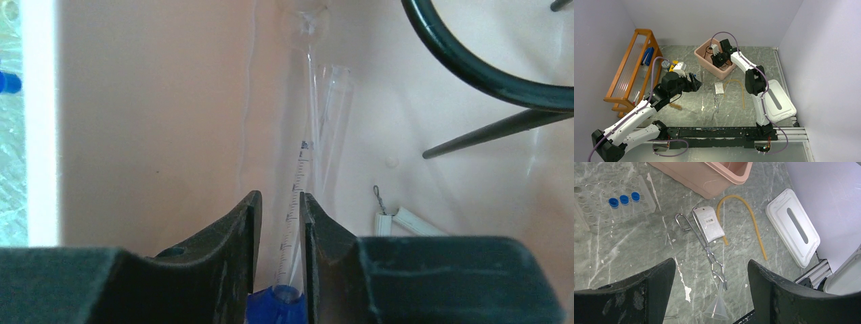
The front-to-back separation from the spot at pixel 31,58 back to the spot at pixel 458,233 is 12.2 centimetres.
The front-to-back separation from the spot at pixel 138,290 back to the graduated blue-capped tube at 298,175 is 16.3 centimetres.
The front-to-back separation from the spot at pixel 111,191 back to the spot at pixel 373,85 is 10.1 centimetres.
A straight line from the graduated blue-capped tube at 298,175 to the spot at pixel 31,58 would be 15.5 centimetres long.
The photo places the spot at pixel 383,185 at a depth of 19.4 centimetres.
From where the picture was taken, the spot at pixel 452,228 is about 18.8 centimetres away.
Between the spot at pixel 111,191 and the spot at pixel 138,290, the distance is 5.7 centimetres.
